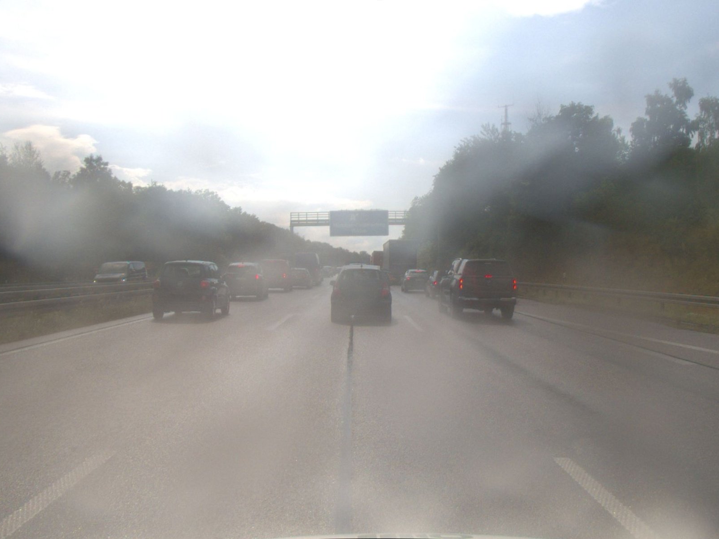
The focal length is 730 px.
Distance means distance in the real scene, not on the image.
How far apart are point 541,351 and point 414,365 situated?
10.7 ft

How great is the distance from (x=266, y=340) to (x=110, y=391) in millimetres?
6641

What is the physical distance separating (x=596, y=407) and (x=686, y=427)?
1.14 metres

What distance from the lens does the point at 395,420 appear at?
24.0ft

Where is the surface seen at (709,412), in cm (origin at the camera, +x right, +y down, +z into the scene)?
(381, 148, 781)

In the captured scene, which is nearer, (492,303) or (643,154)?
(492,303)

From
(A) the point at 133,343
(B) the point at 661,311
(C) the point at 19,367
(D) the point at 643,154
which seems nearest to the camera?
(C) the point at 19,367

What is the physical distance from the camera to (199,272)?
20541 mm

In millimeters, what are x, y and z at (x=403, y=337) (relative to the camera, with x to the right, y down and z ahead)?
(988, 1453, 16344)

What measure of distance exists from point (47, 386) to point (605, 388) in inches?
284

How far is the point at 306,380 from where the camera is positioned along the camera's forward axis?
31.7 feet

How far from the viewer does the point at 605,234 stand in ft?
164

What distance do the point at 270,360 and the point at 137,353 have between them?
2458mm

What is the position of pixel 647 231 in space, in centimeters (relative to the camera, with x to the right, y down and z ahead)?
(1881, -237, 4694)

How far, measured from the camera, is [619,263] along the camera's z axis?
44.1m

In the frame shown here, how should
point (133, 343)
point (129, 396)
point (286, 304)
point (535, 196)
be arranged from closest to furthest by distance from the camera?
1. point (129, 396)
2. point (133, 343)
3. point (286, 304)
4. point (535, 196)

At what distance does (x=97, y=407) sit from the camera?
800 centimetres

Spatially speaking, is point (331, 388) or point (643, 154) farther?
point (643, 154)

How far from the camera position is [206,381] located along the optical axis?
984 centimetres

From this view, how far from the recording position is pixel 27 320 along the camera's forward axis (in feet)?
55.1

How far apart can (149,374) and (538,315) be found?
1643cm

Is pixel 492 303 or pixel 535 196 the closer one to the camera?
pixel 492 303

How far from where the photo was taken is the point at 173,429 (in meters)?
6.97
